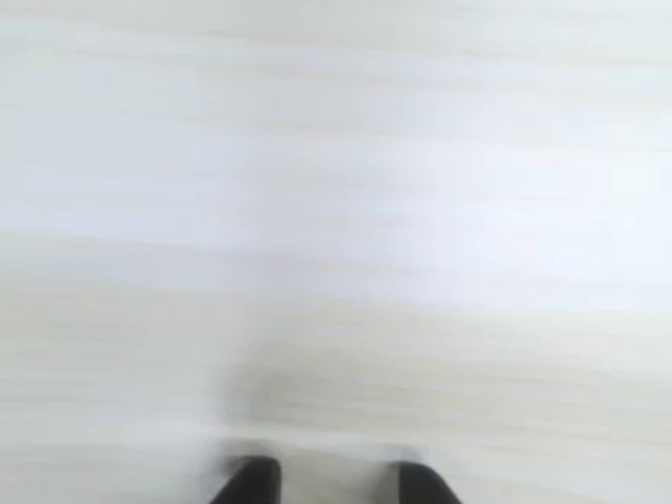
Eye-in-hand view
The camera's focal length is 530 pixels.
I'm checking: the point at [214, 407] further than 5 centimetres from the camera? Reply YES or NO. YES.
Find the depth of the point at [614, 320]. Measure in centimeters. 12.8 centimetres.
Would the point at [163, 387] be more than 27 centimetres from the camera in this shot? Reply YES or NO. NO.
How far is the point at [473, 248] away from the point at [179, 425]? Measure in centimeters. 8.1 centimetres.
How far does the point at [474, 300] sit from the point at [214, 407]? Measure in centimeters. 6.6 centimetres.
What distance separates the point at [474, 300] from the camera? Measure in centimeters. 12.5 centimetres.
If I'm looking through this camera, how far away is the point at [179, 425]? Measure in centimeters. 11.8 centimetres.
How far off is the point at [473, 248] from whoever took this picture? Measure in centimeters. 12.7 centimetres.
